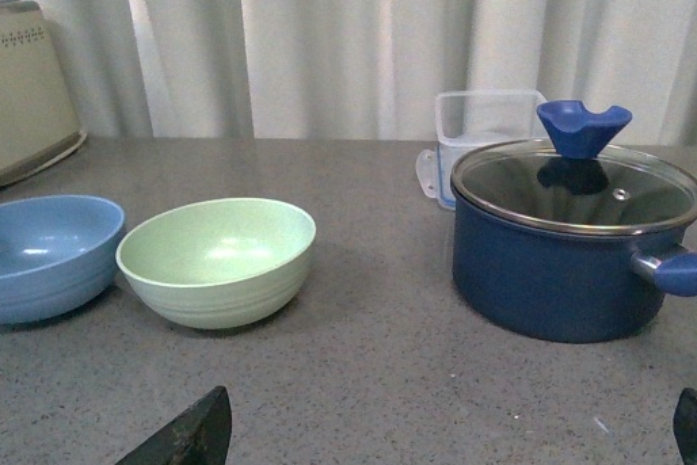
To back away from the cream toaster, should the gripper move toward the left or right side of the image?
right

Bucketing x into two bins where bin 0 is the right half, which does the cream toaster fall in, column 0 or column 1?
column 1

